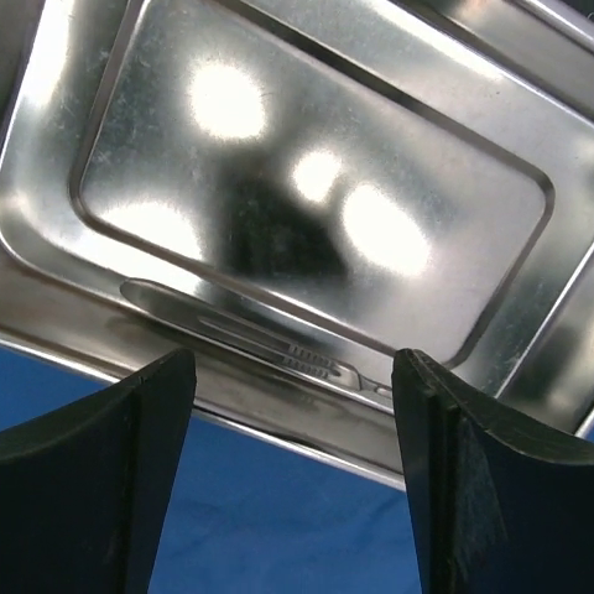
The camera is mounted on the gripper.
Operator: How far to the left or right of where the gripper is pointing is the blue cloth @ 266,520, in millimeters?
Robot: 17 millimeters to the left
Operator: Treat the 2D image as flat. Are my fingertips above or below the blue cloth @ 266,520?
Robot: above
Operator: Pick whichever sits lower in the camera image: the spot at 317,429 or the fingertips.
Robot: the spot at 317,429
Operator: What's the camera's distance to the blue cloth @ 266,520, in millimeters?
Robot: approx. 228 millimeters
